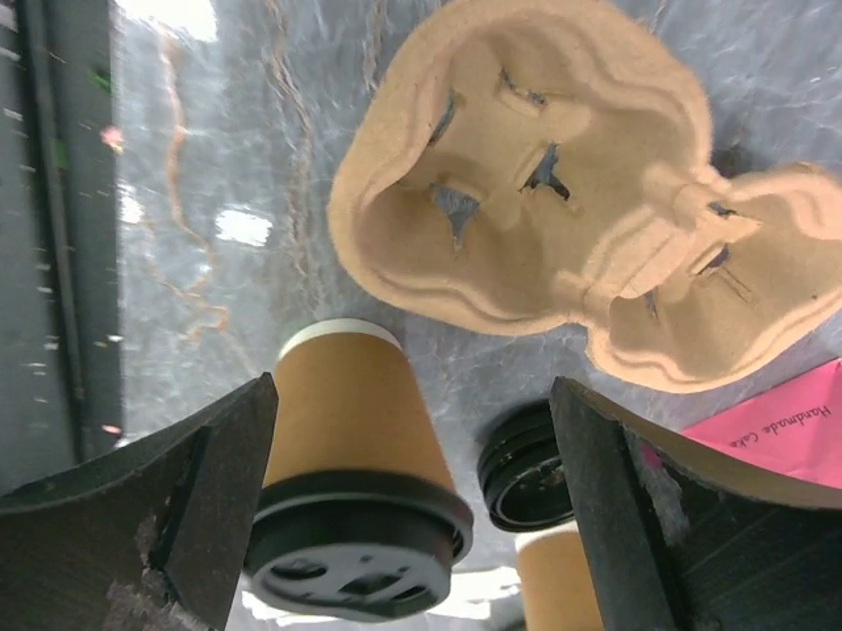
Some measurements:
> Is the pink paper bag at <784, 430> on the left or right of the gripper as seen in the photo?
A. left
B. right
B
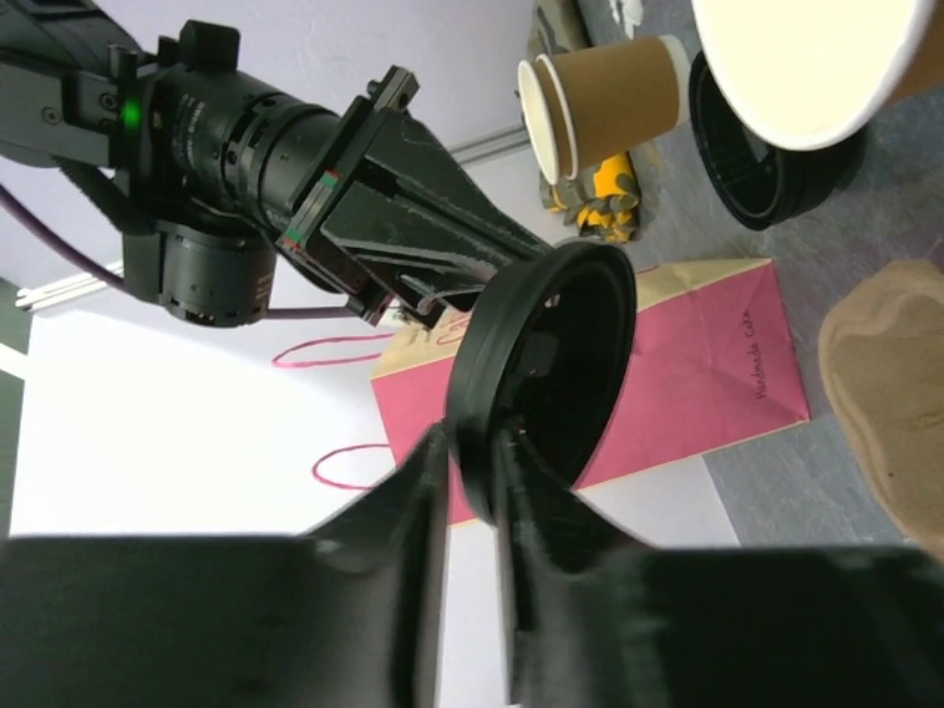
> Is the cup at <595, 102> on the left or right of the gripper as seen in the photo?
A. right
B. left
A
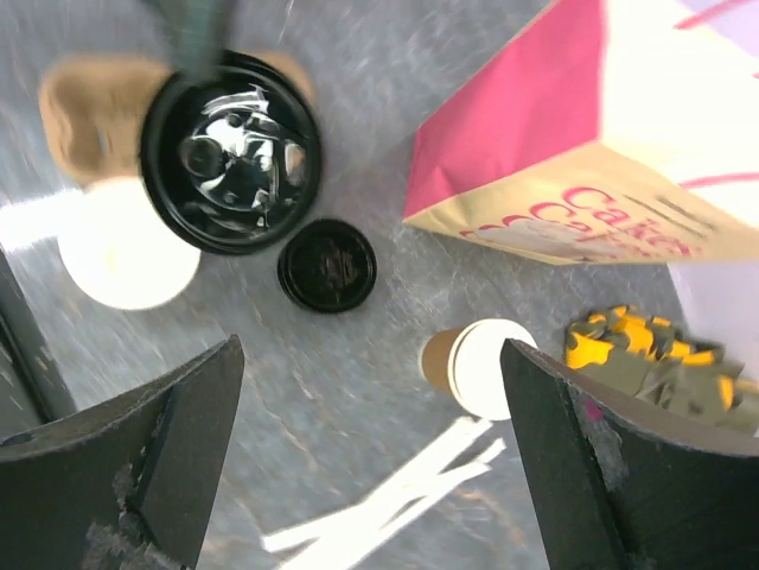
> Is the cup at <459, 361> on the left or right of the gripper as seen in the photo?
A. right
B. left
A
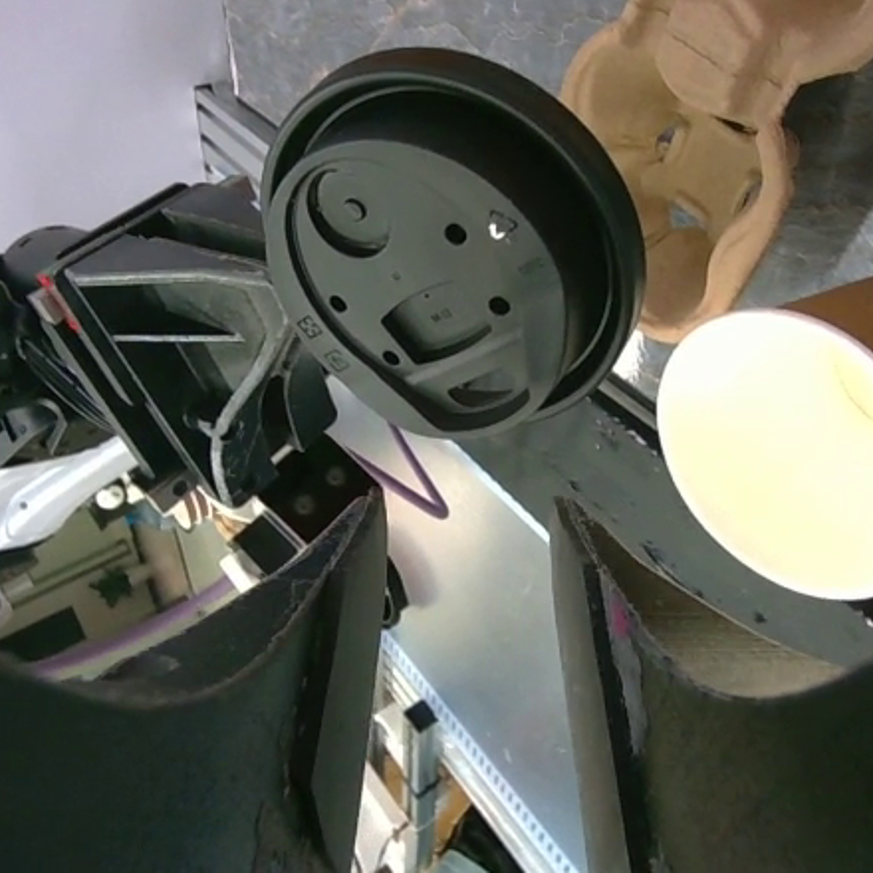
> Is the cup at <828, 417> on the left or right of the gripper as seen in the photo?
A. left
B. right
B
